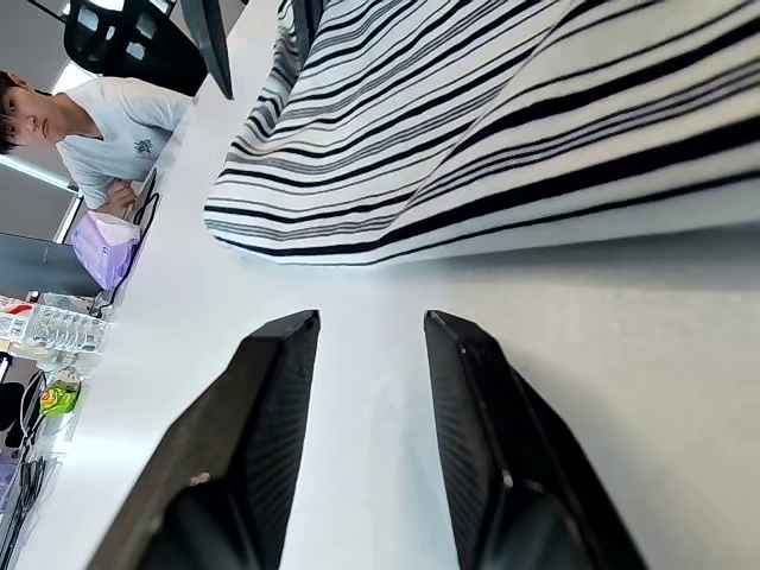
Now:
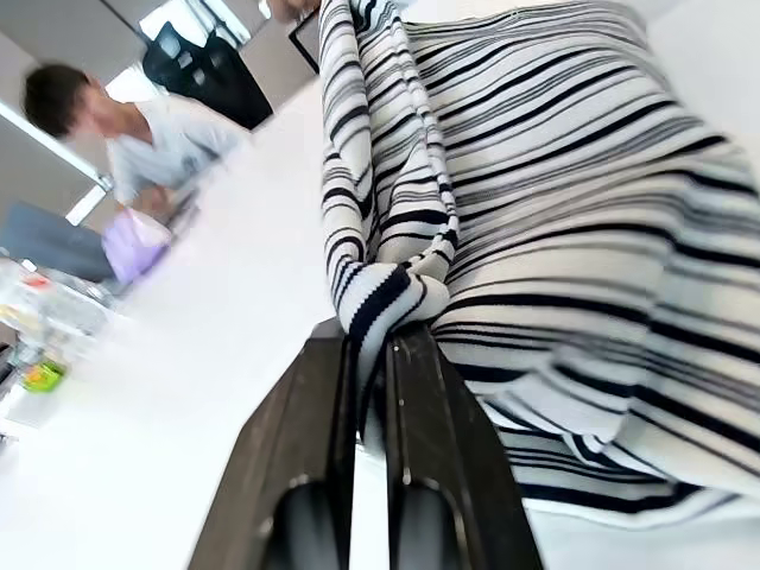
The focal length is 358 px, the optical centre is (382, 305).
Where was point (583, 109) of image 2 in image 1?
out of view
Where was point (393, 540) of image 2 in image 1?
on the gripper
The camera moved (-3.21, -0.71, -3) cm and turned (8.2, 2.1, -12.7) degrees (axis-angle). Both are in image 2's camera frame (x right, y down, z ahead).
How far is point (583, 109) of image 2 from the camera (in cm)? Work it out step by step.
In image 1: out of view, so can't triangulate
Estimated depth: about 14.9 cm
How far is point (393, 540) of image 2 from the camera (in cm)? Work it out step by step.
In image 1: it moves with the camera, so can't triangulate
Estimated depth: about 5.9 cm
